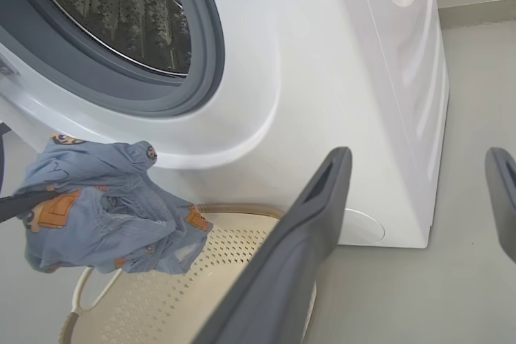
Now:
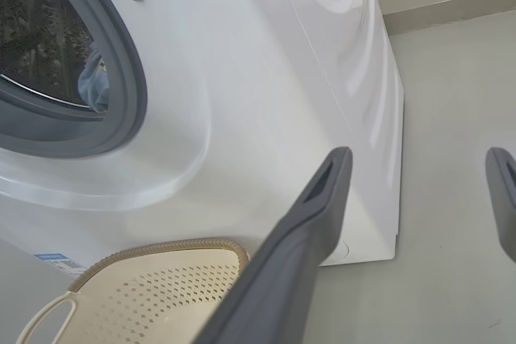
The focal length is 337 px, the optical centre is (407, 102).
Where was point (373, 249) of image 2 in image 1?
[409, 236]
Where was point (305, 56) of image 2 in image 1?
[373, 44]
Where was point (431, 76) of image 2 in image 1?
[477, 75]
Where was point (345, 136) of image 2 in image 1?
[397, 124]
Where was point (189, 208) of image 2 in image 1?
[246, 174]
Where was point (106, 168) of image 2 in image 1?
[177, 128]
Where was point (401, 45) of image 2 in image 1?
[451, 40]
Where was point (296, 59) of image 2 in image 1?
[365, 47]
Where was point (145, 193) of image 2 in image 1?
[208, 156]
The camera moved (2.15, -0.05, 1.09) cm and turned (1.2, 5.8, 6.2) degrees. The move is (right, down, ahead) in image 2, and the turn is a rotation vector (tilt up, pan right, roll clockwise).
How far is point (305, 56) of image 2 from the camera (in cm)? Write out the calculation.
In image 1: (373, 44)
Lens distortion: small
With the camera's turn undone = (373, 44) rotated by (-1.2, -5.8, -6.2) degrees = (332, 56)
Shift in x = 332 - 305 = 27 px
Pixels from centre = 332 - 407 = -75 px
Depth = (focal length × move right - pixels from centre × move ahead) / shift = (337 × 2.15 - (-75) × 1.09) / 27 = (724.55 - (-81.75)) / 27 = 806.3 / 27 = 29.9 cm
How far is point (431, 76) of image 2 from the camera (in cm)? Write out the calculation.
In image 1: (477, 75)
Lens distortion: small
With the camera's turn undone = (477, 75) rotated by (-1.2, -5.8, -6.2) degrees = (439, 77)
Shift in x = 439 - 431 = 8 px, too small to triangulate
Depth ≈ 84.1 cm
